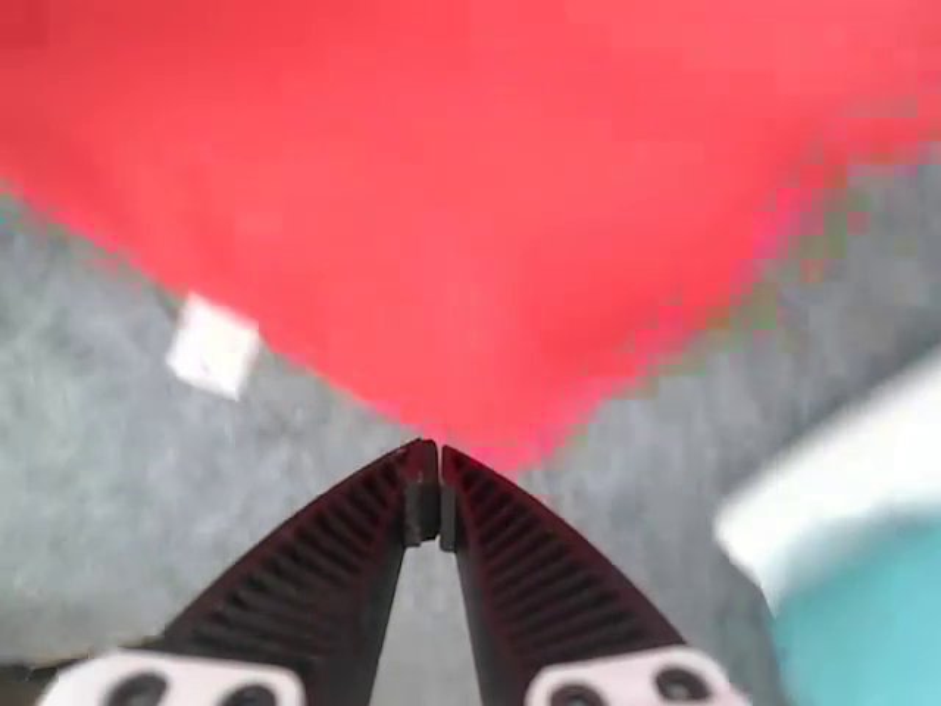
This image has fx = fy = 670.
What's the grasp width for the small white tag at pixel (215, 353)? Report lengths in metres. 0.022 m.
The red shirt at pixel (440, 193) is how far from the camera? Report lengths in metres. 0.165 m.
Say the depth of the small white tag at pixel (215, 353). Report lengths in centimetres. 18.5 cm.
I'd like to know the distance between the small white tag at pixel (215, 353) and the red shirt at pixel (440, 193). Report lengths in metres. 0.077 m.
